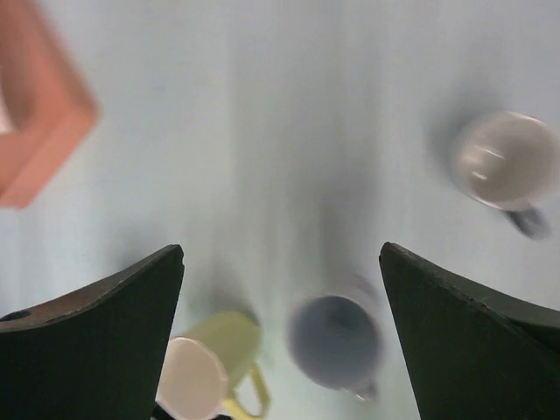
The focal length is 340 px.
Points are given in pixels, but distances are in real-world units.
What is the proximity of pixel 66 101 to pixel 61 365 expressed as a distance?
1.606 ft

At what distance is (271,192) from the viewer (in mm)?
398

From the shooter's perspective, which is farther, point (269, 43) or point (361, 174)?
point (269, 43)

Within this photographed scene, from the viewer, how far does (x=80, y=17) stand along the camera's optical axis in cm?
48.0

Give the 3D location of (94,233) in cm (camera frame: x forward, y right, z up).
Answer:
(49.4, -27.6, -3.0)

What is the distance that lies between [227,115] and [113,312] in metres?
0.35

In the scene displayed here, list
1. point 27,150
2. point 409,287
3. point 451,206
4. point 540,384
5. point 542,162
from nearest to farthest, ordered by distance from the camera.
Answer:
point 540,384 → point 409,287 → point 542,162 → point 451,206 → point 27,150

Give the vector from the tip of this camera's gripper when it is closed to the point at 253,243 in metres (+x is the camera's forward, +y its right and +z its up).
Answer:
(0.259, -0.035, -0.020)

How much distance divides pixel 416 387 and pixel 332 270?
0.27 m

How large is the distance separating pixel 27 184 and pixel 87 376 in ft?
1.80

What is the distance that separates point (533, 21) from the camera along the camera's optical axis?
30.5cm

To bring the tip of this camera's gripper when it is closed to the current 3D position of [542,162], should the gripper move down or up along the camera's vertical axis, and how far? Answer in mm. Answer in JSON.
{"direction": "up", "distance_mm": 53}

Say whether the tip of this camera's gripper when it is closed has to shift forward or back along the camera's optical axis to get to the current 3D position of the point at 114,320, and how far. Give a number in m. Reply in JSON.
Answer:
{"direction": "back", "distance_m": 0.060}

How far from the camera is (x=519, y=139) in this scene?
0.25 meters

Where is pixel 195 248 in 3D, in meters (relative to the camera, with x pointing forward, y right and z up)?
(0.436, -0.113, -0.045)

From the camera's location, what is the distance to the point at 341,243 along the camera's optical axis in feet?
1.23

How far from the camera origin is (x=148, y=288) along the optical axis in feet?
0.37

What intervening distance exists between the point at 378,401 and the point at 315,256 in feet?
0.56

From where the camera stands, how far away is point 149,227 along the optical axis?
18.07 inches

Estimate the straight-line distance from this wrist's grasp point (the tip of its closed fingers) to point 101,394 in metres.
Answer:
0.08

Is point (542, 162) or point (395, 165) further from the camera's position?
point (395, 165)

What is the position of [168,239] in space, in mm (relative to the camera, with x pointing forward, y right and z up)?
(449, -152, -35)

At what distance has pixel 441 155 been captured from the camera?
33.6 centimetres

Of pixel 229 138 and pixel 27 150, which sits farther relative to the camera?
pixel 27 150

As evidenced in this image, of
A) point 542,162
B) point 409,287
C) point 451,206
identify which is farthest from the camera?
point 451,206

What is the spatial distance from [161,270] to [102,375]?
4.4 cm

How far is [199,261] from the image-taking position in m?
0.44
